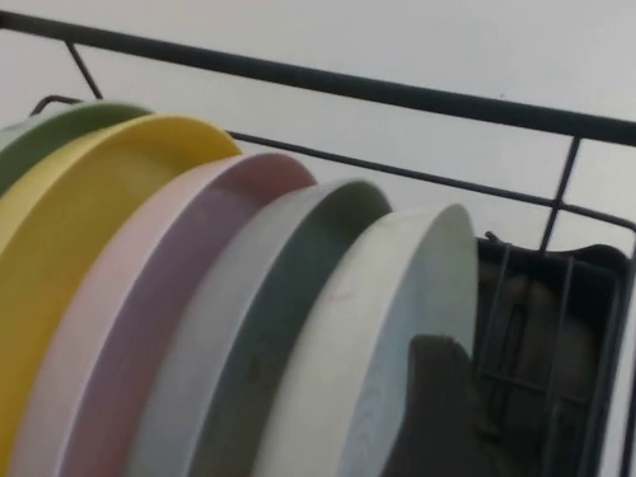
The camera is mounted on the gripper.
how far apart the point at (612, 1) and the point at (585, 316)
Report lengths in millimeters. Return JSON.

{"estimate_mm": 216}

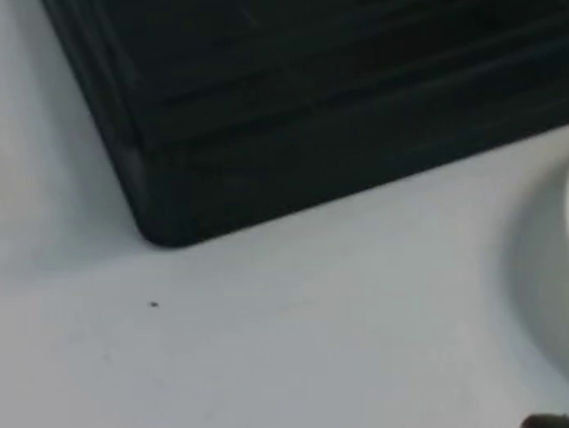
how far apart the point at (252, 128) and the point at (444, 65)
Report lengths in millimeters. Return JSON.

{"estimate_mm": 84}

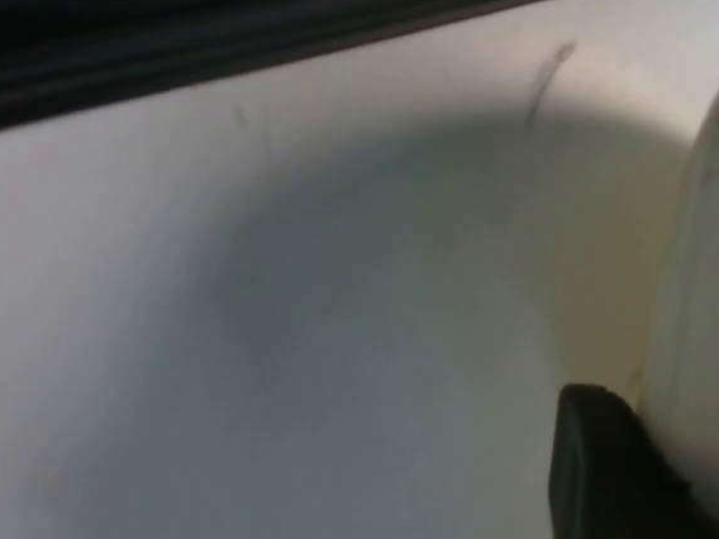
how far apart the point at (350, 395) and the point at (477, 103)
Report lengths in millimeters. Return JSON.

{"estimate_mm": 64}

